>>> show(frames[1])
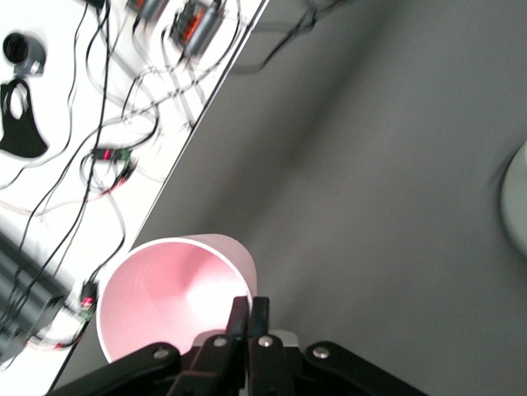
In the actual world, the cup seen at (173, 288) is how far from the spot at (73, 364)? Approximately 74.0 centimeters
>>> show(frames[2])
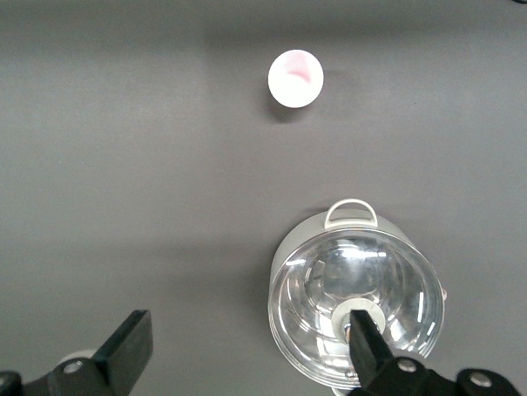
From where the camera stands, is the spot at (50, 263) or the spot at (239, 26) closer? The spot at (239, 26)
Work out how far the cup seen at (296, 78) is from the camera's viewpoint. Approximately 50.0 centimeters
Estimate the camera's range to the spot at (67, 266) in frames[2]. Approximately 63.3 centimeters
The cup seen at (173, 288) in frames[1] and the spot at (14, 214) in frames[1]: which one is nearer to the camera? The cup seen at (173, 288) in frames[1]
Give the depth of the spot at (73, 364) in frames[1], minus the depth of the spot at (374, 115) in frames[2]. 21.1 centimeters
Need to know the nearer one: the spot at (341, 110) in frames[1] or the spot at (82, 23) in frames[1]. The spot at (341, 110) in frames[1]
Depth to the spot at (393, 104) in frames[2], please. Approximately 54.2 centimeters
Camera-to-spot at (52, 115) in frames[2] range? Approximately 59.0 centimeters
